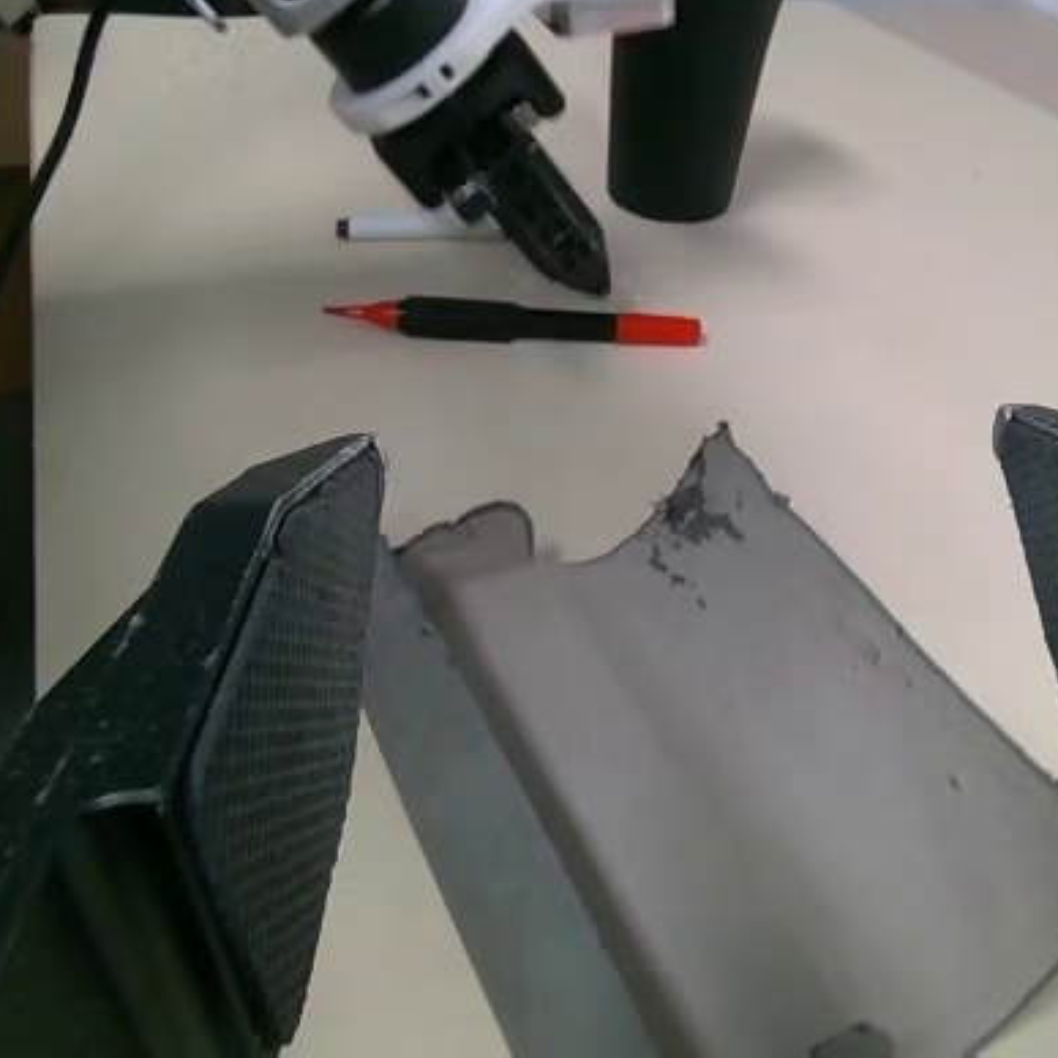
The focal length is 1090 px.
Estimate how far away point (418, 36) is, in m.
0.330
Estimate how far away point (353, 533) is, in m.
0.091
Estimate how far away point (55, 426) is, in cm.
33.9
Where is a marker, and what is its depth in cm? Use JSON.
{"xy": [516, 320], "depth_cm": 40.5}
